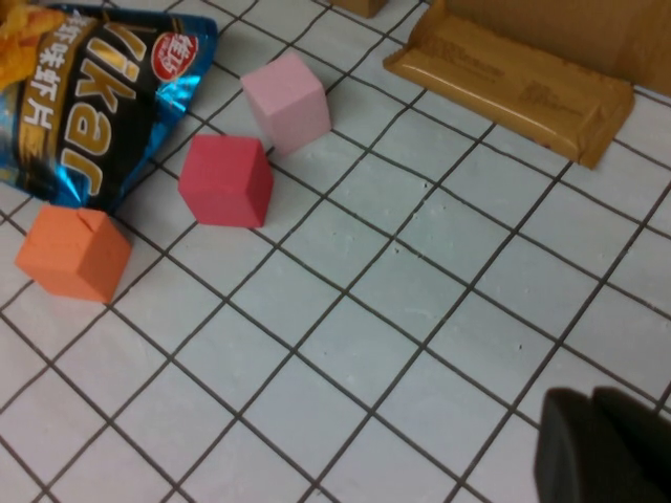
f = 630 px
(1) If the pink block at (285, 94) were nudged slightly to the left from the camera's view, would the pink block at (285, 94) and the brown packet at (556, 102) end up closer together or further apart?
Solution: further apart
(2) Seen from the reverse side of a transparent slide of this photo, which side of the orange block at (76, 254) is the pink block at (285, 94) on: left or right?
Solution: left
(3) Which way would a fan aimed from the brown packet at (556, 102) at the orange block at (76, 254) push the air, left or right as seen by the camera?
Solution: left
